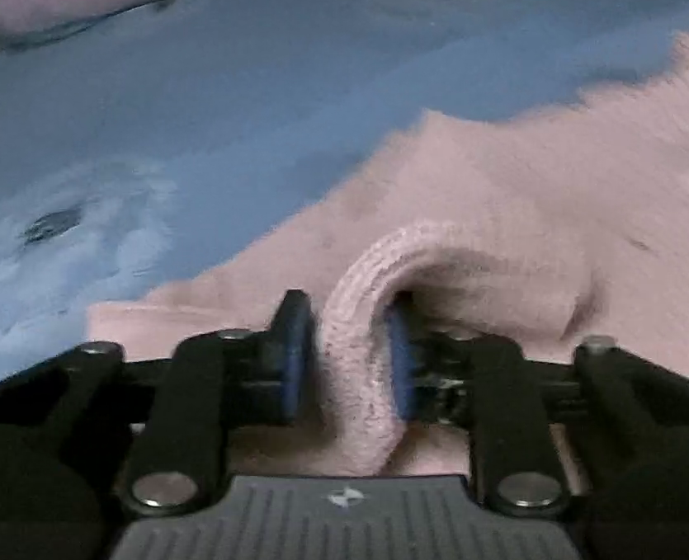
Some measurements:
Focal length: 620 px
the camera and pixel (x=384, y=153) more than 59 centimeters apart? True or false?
False

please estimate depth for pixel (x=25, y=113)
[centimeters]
About 51.0 centimeters

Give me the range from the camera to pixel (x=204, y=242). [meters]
About 0.281 meters

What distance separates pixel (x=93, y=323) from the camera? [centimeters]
About 21.6 centimeters

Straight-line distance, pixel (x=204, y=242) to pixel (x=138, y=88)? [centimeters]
About 25.7 centimeters

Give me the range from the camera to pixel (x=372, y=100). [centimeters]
About 33.8 centimeters

